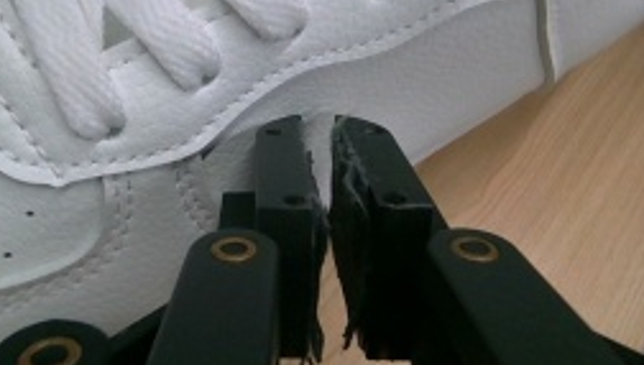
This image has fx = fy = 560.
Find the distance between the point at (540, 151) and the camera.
21.3cm
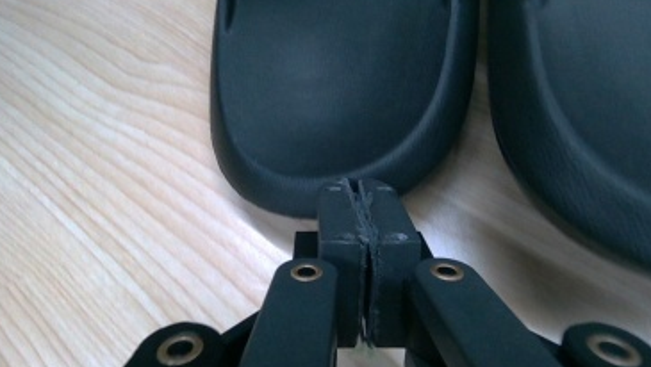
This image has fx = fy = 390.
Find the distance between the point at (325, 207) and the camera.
8.9cm
